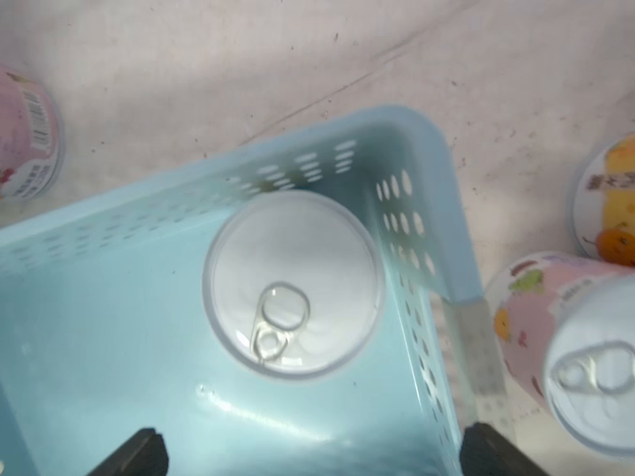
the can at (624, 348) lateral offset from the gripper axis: right: 0.126 m
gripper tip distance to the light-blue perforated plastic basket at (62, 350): 0.199 m
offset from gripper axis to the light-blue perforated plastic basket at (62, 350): left: 0.164 m and down: 0.054 m
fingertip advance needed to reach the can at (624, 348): 0.039 m
